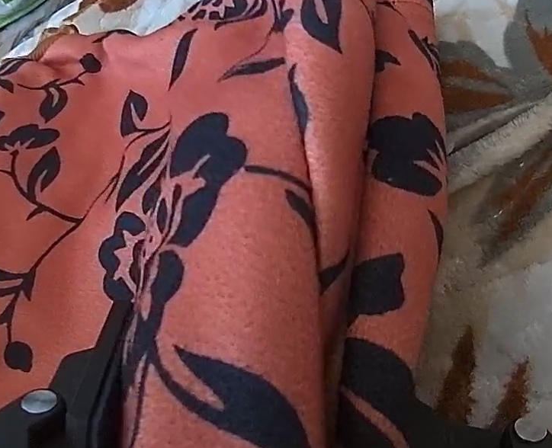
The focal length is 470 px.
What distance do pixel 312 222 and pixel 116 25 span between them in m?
0.325

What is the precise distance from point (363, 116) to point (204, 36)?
0.080 metres

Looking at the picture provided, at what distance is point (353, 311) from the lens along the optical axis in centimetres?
8.2

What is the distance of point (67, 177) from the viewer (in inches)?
6.58

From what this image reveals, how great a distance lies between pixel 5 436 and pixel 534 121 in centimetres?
17.2

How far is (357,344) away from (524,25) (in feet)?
0.551

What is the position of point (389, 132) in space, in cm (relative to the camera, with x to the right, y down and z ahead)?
(2.6, -2.0, 10.1)

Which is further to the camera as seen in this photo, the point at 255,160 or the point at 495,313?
the point at 495,313

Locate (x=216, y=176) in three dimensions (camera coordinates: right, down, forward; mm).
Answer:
(-11, -9, 83)

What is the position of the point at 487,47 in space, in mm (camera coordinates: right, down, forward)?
(92, -72, 175)

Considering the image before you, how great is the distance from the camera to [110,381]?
3.20 inches

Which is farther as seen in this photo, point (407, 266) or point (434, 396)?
point (434, 396)

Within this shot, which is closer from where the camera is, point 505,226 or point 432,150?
point 432,150

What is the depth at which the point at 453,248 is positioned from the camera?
0.471 feet

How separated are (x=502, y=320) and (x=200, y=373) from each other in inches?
3.86

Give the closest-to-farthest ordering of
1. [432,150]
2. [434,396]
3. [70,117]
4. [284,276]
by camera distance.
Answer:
1. [284,276]
2. [432,150]
3. [434,396]
4. [70,117]

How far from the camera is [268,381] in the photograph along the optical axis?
6.4 cm

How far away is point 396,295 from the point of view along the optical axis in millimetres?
84

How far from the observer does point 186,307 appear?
0.231ft

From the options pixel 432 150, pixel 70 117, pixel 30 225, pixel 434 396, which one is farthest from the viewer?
pixel 70 117

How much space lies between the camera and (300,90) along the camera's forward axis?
9.1 cm

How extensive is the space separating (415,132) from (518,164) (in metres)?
0.066

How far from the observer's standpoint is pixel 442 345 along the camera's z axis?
0.130 meters
